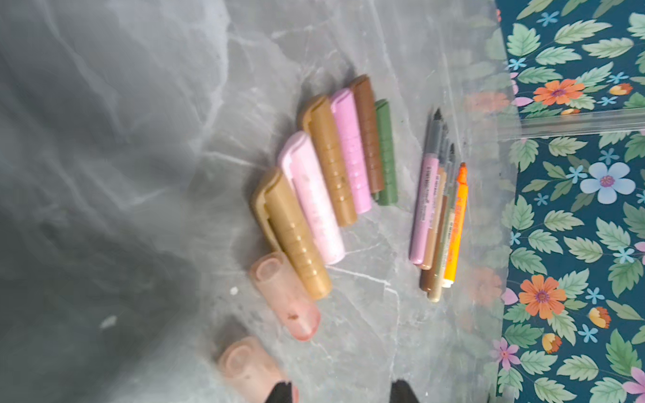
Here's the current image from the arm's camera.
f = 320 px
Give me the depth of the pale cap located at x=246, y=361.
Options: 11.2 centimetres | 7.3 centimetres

11.2 centimetres

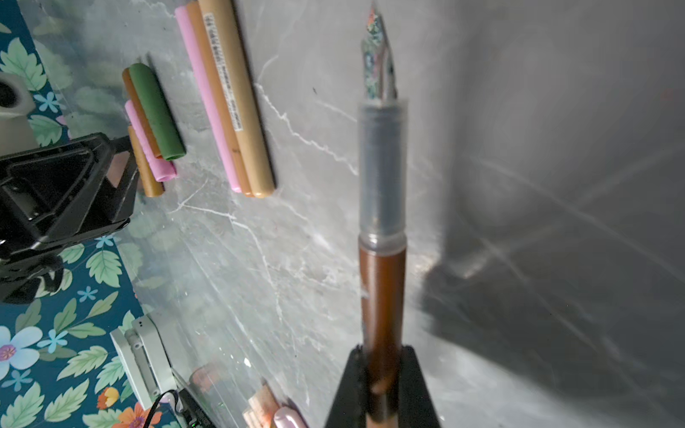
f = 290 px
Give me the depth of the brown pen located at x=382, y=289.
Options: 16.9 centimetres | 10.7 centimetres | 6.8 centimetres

6.8 centimetres

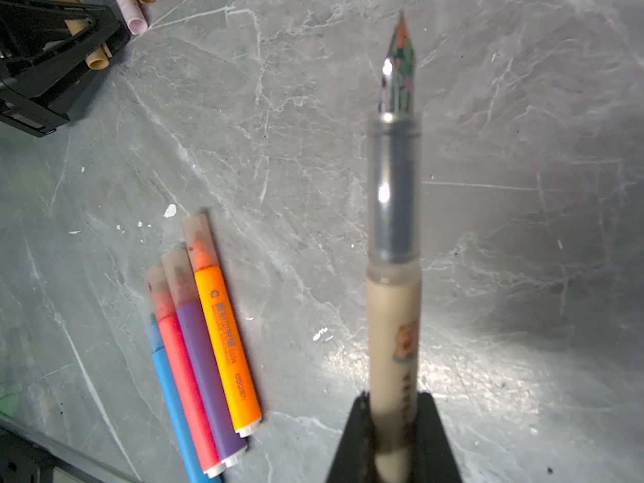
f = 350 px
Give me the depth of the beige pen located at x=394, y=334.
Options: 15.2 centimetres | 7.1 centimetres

7.1 centimetres

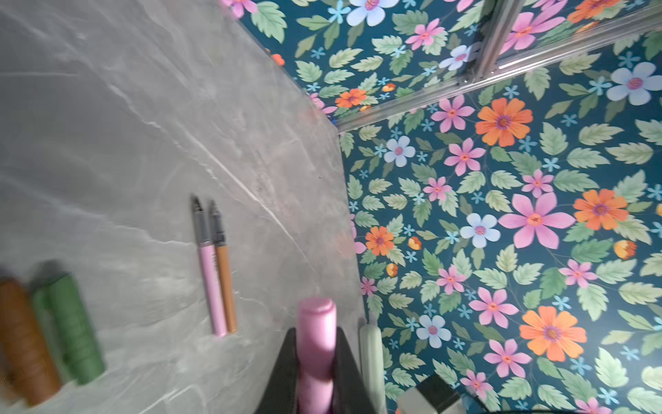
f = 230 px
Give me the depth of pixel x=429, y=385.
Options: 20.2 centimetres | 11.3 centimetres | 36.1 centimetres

20.2 centimetres

